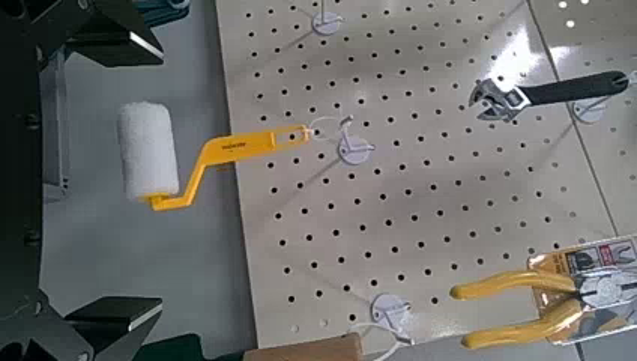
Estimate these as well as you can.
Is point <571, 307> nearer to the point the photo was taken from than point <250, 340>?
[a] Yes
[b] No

a

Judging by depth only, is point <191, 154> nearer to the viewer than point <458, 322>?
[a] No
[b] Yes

a

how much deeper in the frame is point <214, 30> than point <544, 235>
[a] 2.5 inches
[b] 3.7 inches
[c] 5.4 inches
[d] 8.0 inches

b

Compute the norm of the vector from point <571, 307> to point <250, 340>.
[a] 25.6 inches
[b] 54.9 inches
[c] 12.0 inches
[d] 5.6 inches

c

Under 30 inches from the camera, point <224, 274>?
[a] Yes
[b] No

a

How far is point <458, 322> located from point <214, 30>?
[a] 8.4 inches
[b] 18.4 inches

b

